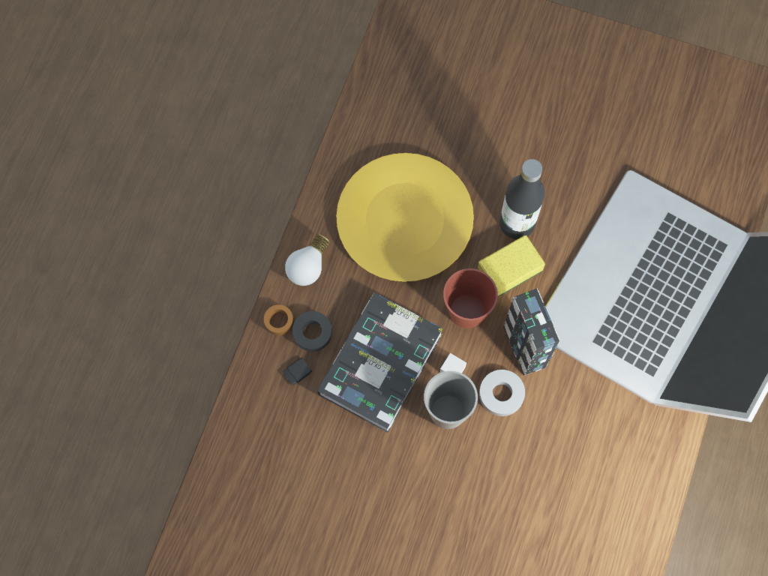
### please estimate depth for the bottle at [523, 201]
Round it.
176 centimeters

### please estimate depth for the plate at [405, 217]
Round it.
192 centimeters

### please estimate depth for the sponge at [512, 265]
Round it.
185 centimeters

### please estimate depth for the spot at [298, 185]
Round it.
262 centimeters

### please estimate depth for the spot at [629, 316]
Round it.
185 centimeters

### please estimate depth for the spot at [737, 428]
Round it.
244 centimeters

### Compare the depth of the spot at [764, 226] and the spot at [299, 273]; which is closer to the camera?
the spot at [299, 273]

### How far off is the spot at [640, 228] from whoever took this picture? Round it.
190 centimeters

